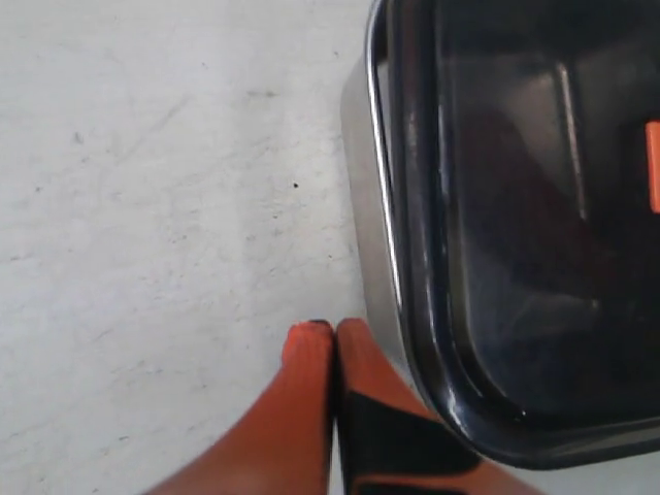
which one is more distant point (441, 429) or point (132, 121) point (132, 121)
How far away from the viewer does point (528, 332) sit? 212 mm
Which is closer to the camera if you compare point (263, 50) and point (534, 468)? point (534, 468)
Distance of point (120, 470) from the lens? 170 mm
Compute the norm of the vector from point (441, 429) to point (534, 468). 82 mm
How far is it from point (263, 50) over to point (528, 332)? 156 mm
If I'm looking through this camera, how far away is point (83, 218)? 171 mm
